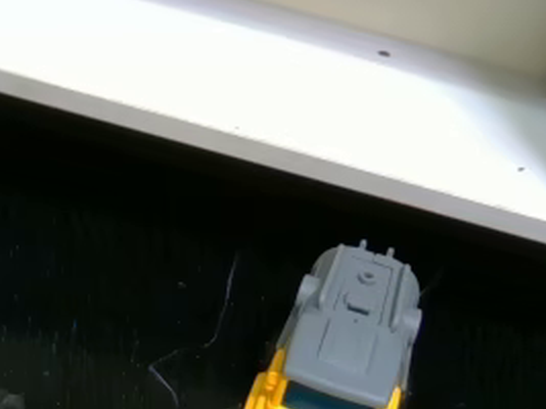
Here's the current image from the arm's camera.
1. What distance is there between the yellow-and-grey toy truck at pixel (330, 389) and the surface at (301, 324)? Reply in plain English.
From the yellow-and-grey toy truck at pixel (330, 389) to the surface at (301, 324) it is 2.8 cm.
2. Which of the surface at (230, 365) or the yellow-and-grey toy truck at pixel (330, 389) is the shorter distance from the camera? Reply in plain English.
Between the surface at (230, 365) and the yellow-and-grey toy truck at pixel (330, 389), the one that comes first in depth is the yellow-and-grey toy truck at pixel (330, 389).
3. What's the camera's distance to the surface at (62, 62)? Reply in plain English.
The camera's distance to the surface at (62, 62) comes out to 32.7 cm.
4. The surface at (324, 11) is how far from the camera? Reply in plain English.
The surface at (324, 11) is at a depth of 45.5 cm.
5. What's the camera depth reading for the surface at (518, 166)? Reply in plain English.
The surface at (518, 166) is at a depth of 32.8 cm.
